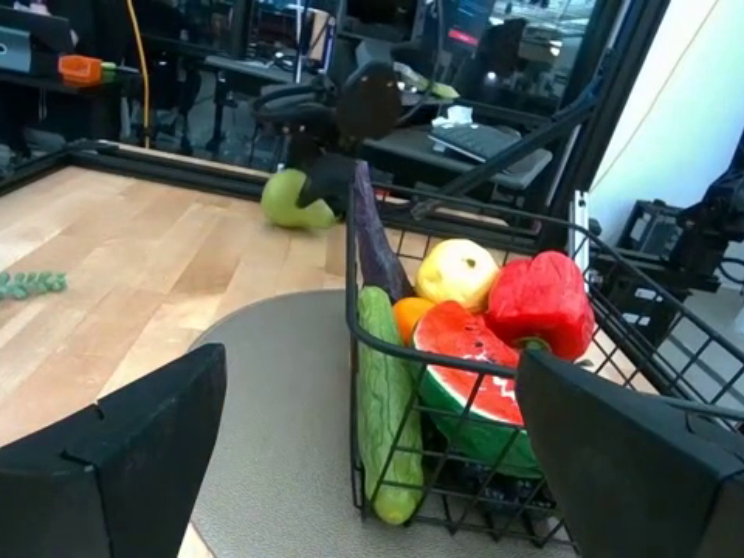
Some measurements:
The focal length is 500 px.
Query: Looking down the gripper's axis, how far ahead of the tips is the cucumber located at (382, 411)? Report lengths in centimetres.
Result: 16.2 cm
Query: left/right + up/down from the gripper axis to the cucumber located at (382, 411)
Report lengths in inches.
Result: 0.9 in to the right and 4.7 in down
